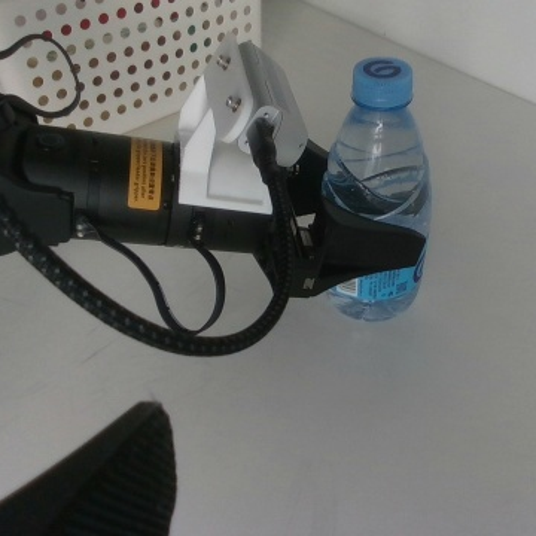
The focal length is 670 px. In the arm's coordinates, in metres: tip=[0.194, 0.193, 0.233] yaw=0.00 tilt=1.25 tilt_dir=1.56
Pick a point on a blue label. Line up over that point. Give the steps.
Blue label: at (383, 288)
Going straight down, the gripper lands: below the image
Error right in the image ≈ 0.024 m
Error up in the image ≈ 0.256 m
Image right, in the arm's axes = (cos(yaw), sin(yaw)) = (cos(0.00), sin(0.00)) = (1.000, 0.000)
Image up, in the arm's axes = (-sin(yaw), cos(yaw)) = (0.000, 1.000)
Move = error right × image right + error up × image up = 0.024 × (1.000, 0.000) + 0.256 × (0.000, 1.000) = (0.024, 0.256) m
Goal = tip + move = (0.194, 0.193) + (0.024, 0.256) = (0.218, 0.449) m
Length of the move = √(0.024² + 0.256²) = 0.257 m
Lined up before the move (within 0.02 m)? 0.257 ≥ 0.02, so no
